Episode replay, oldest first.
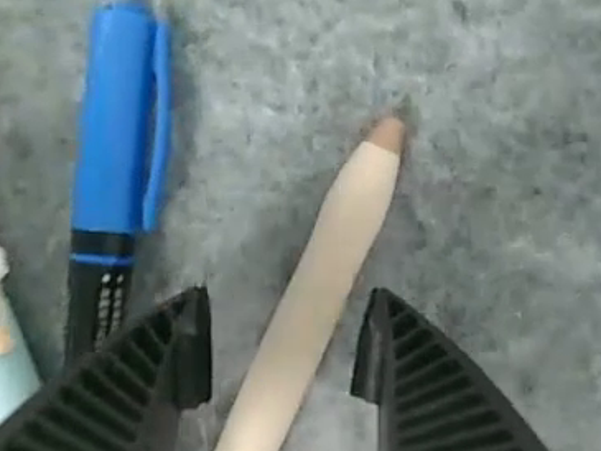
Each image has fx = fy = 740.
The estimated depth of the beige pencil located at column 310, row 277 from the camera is 139 millimetres.
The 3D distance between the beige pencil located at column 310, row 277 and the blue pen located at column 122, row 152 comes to 42 millimetres.
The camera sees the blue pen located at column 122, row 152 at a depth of 134 millimetres.
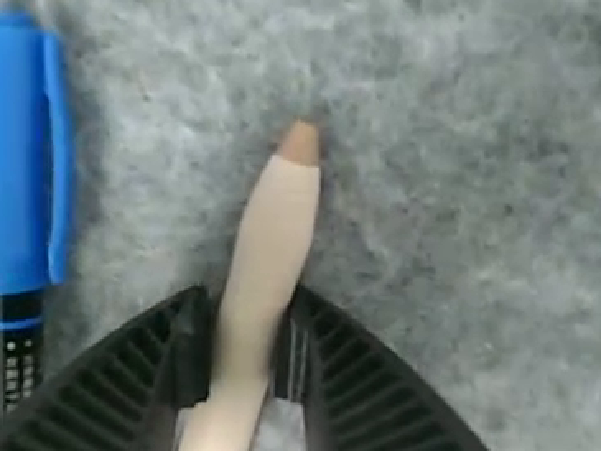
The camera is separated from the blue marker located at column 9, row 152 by 112 millimetres.
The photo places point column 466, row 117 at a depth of 116 millimetres.
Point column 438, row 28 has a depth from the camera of 112 millimetres.
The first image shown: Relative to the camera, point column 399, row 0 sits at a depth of 136 millimetres.
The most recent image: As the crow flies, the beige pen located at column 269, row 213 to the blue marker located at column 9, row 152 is 41 millimetres.
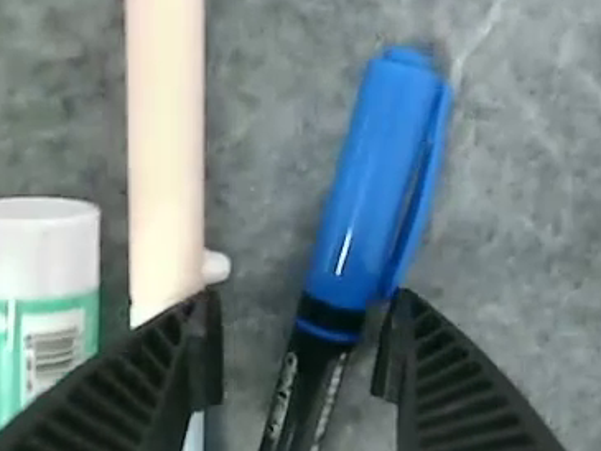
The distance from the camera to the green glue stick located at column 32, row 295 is 111 millimetres.
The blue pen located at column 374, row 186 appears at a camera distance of 119 millimetres.
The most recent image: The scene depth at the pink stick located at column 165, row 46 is 113 millimetres.
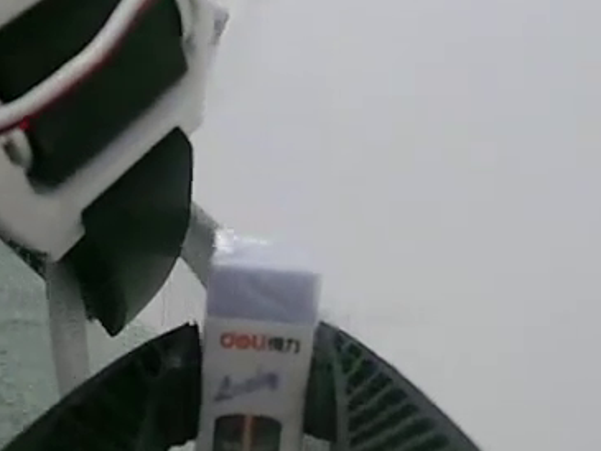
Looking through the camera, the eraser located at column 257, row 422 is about 122 millimetres away.
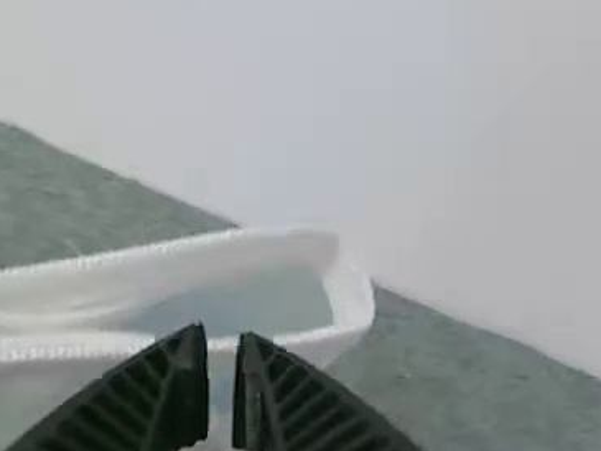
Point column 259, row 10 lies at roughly 480 millimetres from the camera.
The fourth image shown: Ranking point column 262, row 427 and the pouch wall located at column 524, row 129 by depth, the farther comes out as the pouch wall located at column 524, row 129.
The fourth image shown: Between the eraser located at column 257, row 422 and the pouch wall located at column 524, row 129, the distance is 390 millimetres.
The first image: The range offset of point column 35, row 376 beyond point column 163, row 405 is 35 millimetres.
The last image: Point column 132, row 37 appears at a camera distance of 520 millimetres.
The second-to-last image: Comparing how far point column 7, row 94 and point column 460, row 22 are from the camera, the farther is point column 460, row 22.
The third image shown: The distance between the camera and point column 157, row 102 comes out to 114 millimetres.
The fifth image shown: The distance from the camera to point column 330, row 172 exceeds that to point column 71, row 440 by 408 millimetres.
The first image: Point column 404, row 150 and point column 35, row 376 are 83 millimetres apart.
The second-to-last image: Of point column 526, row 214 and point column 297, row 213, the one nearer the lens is point column 526, row 214.
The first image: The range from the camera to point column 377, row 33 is 137 millimetres.
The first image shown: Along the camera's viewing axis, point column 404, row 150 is 138 millimetres out.
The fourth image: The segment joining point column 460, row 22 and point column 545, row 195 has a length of 135 millimetres.
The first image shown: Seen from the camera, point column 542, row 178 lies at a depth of 136 millimetres.
